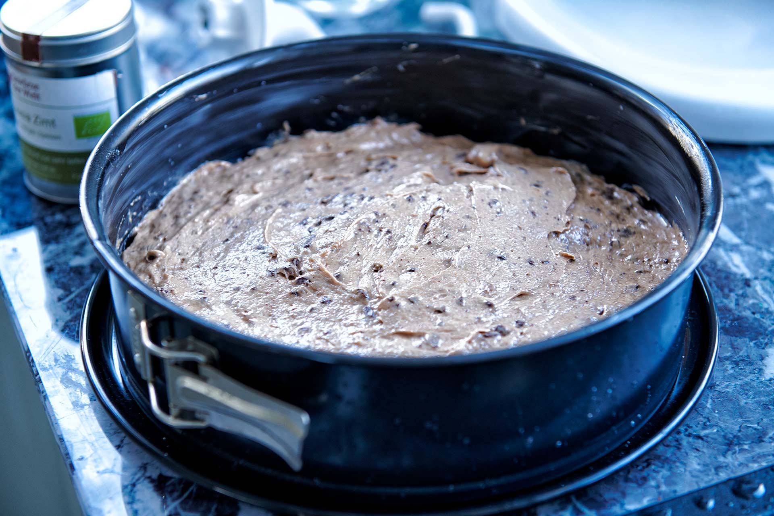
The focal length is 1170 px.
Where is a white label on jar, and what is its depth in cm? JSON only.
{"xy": [60, 120], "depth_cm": 57.9}
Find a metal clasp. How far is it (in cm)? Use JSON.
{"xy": [211, 392], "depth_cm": 42.4}
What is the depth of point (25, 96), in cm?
57.6
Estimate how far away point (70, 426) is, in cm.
49.0
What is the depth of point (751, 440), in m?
0.491
